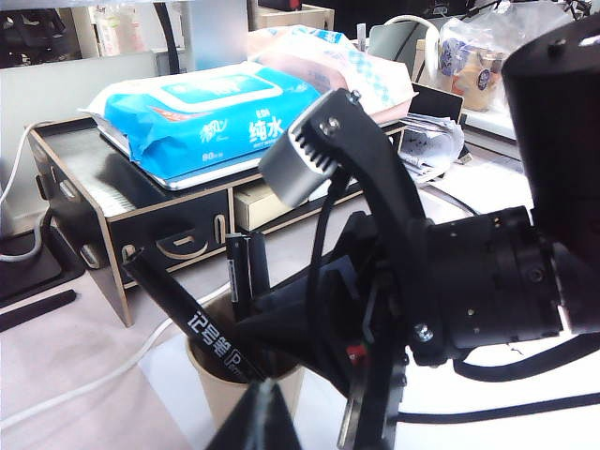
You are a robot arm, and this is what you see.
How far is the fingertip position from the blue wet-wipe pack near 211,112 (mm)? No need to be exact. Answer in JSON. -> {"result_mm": 301}
